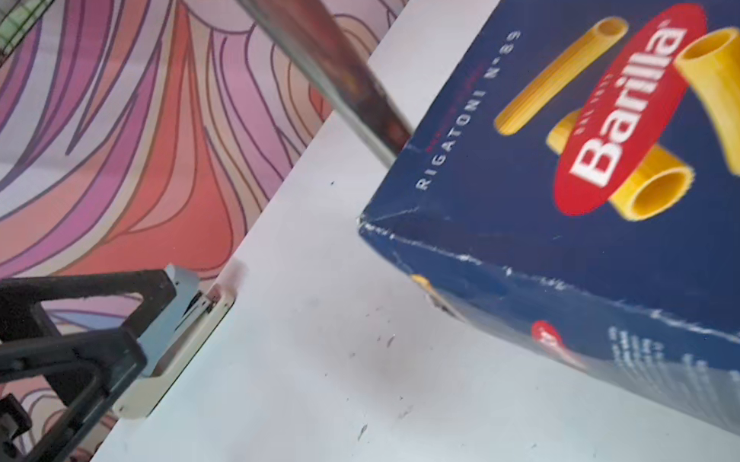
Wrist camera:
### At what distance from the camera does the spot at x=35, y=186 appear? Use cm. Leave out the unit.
57.6

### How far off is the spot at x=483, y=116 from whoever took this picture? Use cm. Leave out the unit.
22.4

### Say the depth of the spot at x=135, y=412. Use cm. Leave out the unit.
53.7

